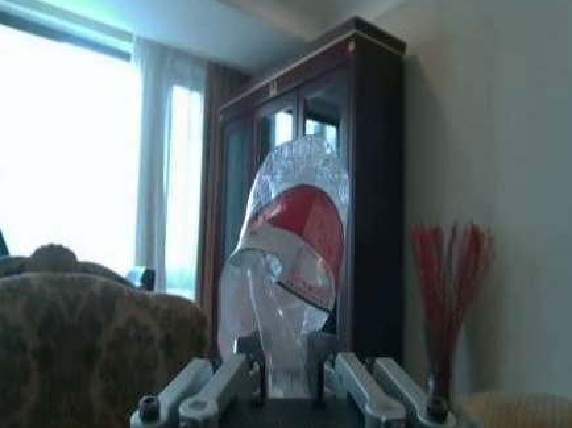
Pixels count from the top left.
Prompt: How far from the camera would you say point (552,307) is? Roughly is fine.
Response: 1.84 m.

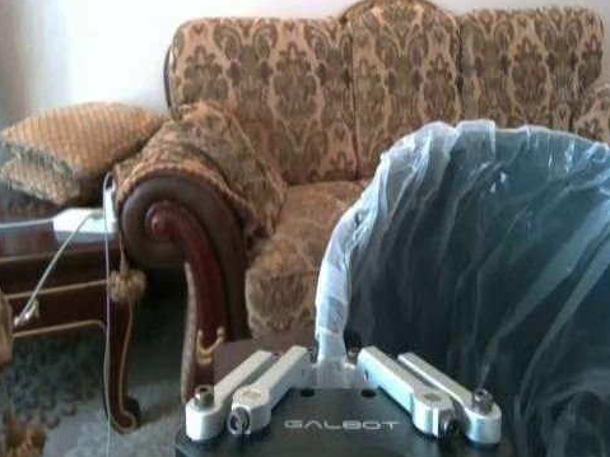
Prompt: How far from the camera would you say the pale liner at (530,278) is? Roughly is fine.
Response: 0.26 m.

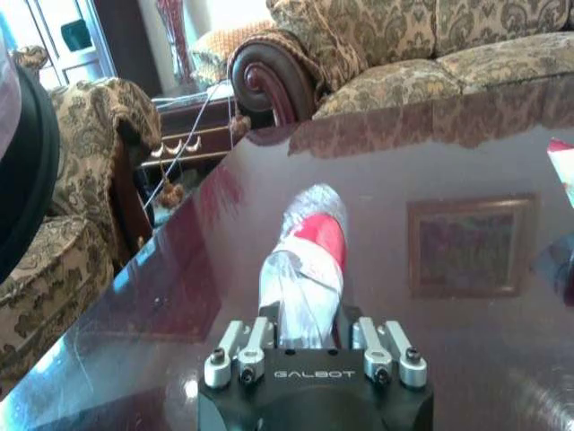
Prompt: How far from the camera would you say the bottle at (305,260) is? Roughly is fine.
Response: 0.21 m.

